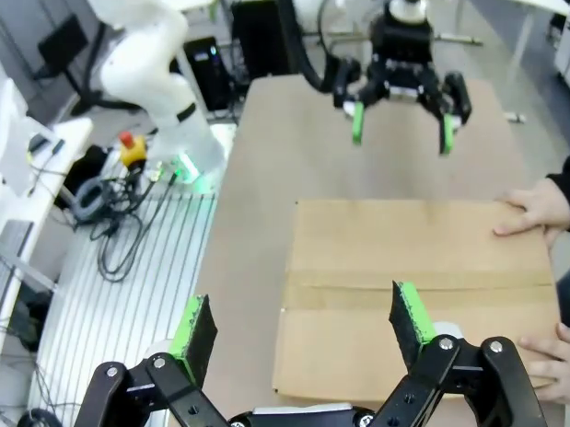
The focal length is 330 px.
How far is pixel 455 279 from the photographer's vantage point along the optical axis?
13.37 inches

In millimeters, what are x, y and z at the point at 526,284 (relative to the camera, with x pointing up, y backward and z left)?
(-81, -308, -278)

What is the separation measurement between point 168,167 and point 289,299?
1.853 feet

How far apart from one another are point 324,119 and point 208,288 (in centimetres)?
40.0

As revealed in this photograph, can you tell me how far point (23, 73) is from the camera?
8.178ft

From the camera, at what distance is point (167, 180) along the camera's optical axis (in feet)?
2.65

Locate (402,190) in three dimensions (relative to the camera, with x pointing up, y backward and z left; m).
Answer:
(0.038, -0.533, -0.197)

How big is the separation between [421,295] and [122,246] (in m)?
0.71

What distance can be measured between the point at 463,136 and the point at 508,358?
0.59 metres

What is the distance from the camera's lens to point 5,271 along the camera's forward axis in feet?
2.34

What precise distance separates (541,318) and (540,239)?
0.346 ft

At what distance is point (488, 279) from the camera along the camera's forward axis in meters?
0.33

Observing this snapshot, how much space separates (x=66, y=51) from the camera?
8.196 feet

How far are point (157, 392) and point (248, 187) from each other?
0.53 metres

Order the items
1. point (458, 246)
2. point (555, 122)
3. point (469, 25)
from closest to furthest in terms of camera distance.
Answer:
point (458, 246) < point (555, 122) < point (469, 25)

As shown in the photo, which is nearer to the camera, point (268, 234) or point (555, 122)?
point (268, 234)

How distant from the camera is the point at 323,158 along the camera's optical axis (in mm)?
605

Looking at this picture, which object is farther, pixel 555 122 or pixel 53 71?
pixel 53 71

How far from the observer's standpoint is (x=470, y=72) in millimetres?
1866

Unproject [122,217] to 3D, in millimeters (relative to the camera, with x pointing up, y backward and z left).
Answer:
(-10, -817, 431)

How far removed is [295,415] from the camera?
0.07 m

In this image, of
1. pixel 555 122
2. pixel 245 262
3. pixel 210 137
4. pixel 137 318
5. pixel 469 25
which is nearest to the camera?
pixel 245 262

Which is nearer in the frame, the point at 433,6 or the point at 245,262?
the point at 245,262
